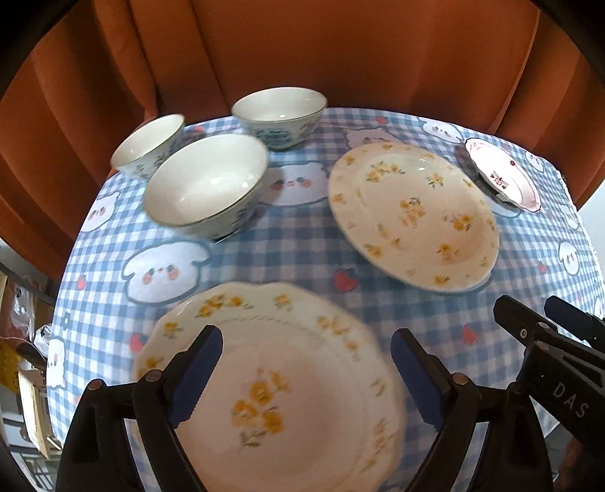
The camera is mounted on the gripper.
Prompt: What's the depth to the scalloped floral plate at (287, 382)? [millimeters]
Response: 167 millimeters

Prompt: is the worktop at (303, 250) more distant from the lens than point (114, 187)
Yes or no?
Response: no

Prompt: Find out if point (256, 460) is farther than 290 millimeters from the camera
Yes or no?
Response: no

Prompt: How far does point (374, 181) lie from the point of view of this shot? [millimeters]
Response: 254 millimeters

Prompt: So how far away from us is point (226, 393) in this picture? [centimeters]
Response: 16.2 centimeters

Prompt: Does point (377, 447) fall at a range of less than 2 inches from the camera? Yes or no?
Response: no

